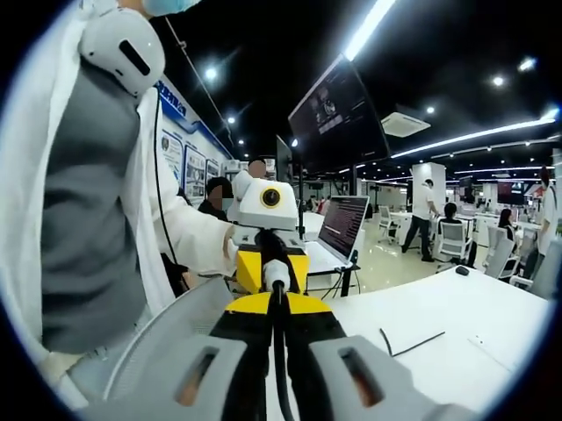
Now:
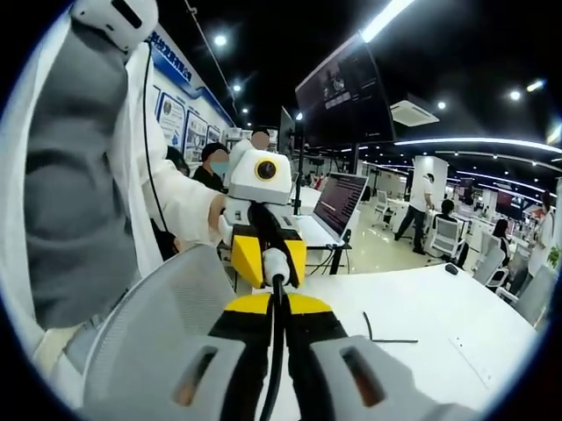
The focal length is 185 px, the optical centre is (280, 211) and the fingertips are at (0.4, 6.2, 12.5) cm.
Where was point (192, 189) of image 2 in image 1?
[206, 223]
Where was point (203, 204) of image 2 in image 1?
[217, 236]
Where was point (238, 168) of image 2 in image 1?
[245, 198]
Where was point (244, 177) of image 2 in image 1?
[251, 206]
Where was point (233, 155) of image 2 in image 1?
[237, 187]
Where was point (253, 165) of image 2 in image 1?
[258, 194]
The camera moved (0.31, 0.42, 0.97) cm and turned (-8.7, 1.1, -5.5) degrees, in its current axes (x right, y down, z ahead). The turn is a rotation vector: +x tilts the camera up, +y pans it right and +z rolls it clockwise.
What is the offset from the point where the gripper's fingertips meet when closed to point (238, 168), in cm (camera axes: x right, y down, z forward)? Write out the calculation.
Match in image 1: (245, 198)
Lens distortion: small
Without the rotation = (245, 198) rotated by (8.7, -1.1, 5.5) degrees = (243, 166)
Disparity in x = 243 - 238 = 5 px, too small to triangulate
Depth ≈ 21.9 cm
Right of the camera ≈ -5.2 cm
Down from the camera ≈ -5.3 cm
From the fingertips = (right, down, depth) - fingertips = (-5.2, -5.3, 21.9) - (0.4, 6.2, 12.5) = (-5.6, -11.5, 9.4) cm
Between the fingers? no
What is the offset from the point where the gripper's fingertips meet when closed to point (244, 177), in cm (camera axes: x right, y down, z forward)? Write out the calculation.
Match in image 1: (251, 206)
Lens distortion: small
Without the rotation = (251, 206) rotated by (8.7, -1.1, 5.5) degrees = (249, 175)
Disparity in x = 249 - 244 = 5 px, too small to triangulate
Depth ≈ 21.9 cm
Right of the camera ≈ -4.4 cm
Down from the camera ≈ -4.1 cm
From the fingertips = (right, down, depth) - fingertips = (-4.4, -4.1, 21.9) - (0.4, 6.2, 12.5) = (-4.8, -10.3, 9.4) cm
Between the fingers? no
